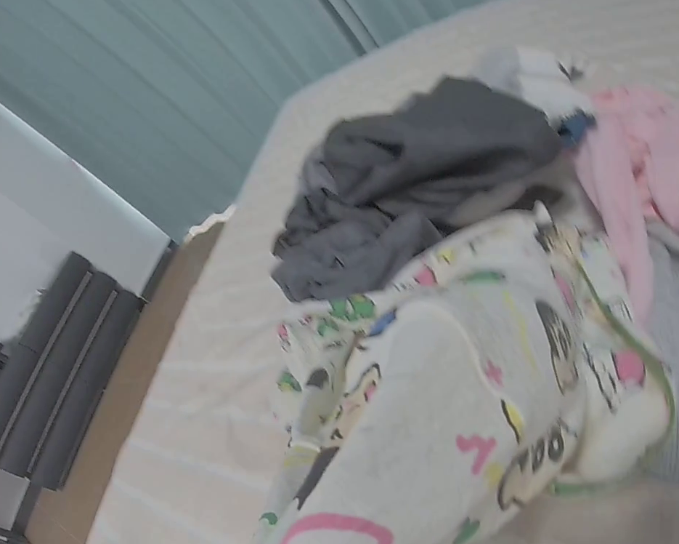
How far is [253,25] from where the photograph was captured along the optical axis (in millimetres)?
1314

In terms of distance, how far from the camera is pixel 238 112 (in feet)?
5.31

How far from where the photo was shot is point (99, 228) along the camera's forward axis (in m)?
1.91

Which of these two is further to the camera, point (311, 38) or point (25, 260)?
point (25, 260)

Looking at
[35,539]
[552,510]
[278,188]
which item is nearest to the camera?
[552,510]

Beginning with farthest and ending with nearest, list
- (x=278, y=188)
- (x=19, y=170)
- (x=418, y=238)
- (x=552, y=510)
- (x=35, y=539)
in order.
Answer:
1. (x=19, y=170)
2. (x=35, y=539)
3. (x=278, y=188)
4. (x=418, y=238)
5. (x=552, y=510)

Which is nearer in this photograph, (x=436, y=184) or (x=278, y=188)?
(x=436, y=184)

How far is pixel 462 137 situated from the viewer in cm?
33.3

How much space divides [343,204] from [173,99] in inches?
59.86

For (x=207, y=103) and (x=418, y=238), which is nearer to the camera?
(x=418, y=238)

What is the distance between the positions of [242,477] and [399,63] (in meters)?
0.98

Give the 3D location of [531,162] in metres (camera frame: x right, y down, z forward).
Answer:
(0.166, -0.098, 0.324)

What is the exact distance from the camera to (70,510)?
1.20 m

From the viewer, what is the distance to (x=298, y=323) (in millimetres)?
391

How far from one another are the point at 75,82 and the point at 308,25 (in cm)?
113.3

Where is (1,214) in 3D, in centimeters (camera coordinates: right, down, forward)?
(-175.0, -42.9, 153.6)

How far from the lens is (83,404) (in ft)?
5.07

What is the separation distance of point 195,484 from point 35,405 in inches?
63.38

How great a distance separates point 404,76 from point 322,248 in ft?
2.10

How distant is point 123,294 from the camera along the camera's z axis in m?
1.95

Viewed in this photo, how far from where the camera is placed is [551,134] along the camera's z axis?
31.4 centimetres

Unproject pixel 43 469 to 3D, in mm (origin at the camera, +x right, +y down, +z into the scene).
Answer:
(-1413, 898, 1263)

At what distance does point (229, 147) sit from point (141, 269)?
3.061 feet
